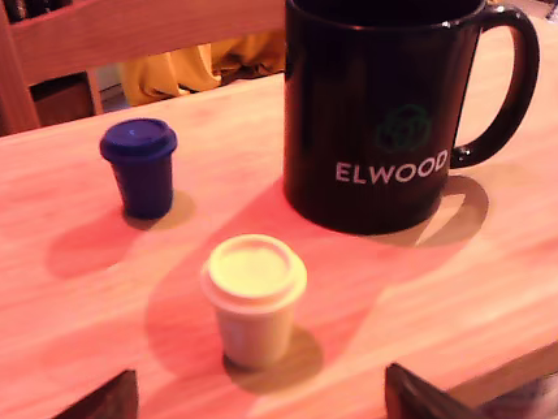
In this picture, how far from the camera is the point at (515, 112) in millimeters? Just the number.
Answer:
304
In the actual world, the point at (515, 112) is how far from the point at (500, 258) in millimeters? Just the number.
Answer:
79
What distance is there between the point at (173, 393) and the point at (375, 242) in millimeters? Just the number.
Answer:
121
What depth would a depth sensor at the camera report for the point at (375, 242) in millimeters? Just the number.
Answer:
280
